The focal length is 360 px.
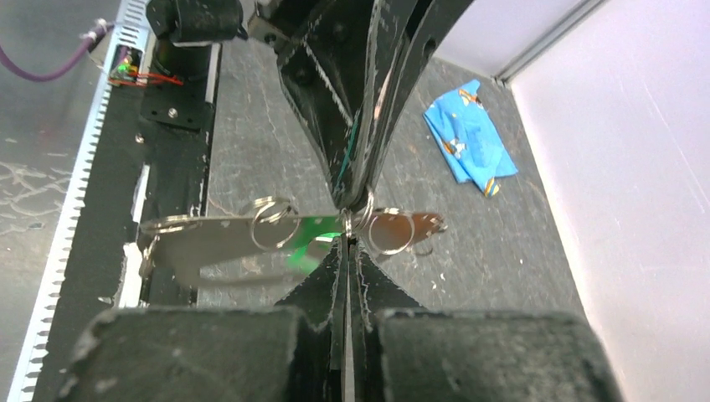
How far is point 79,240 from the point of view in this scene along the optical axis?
351 mm

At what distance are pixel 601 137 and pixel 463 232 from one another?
393mm

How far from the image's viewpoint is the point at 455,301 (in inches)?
21.73

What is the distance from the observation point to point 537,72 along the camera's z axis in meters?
0.900

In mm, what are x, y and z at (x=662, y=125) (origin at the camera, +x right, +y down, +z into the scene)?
(565, -141, 654)

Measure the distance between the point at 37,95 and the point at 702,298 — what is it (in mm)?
962

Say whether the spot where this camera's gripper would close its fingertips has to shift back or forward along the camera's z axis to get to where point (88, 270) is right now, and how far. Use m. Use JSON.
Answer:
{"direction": "forward", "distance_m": 0.195}

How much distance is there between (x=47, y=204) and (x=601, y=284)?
881 millimetres

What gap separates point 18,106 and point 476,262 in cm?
63.6

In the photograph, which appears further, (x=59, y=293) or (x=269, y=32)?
(x=59, y=293)

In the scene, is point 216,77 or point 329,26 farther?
point 216,77

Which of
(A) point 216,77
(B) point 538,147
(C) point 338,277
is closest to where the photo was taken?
(C) point 338,277

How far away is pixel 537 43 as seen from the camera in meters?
0.884

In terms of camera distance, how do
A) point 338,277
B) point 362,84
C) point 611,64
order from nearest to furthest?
point 338,277, point 362,84, point 611,64

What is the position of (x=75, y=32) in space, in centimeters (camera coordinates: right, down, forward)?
(-33.7, -20.7, 43.6)

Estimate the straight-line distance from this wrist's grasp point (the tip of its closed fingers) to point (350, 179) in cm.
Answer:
2.7

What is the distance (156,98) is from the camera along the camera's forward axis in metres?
0.444

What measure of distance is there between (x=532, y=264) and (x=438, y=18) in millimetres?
635

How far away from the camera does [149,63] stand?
18.27 inches

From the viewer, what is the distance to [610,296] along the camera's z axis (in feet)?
2.268

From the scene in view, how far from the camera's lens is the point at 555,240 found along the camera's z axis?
2.452 feet

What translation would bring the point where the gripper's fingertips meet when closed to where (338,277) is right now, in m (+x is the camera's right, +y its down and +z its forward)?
(-0.002, 0.004, -0.050)

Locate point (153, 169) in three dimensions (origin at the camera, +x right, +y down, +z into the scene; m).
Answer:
(-0.229, -0.038, 0.413)

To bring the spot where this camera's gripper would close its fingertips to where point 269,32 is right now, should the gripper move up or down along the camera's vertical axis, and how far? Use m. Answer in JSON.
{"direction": "up", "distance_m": 0.099}

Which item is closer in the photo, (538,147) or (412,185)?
(412,185)

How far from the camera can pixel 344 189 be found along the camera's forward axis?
0.159 m

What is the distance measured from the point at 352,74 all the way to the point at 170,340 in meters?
0.150
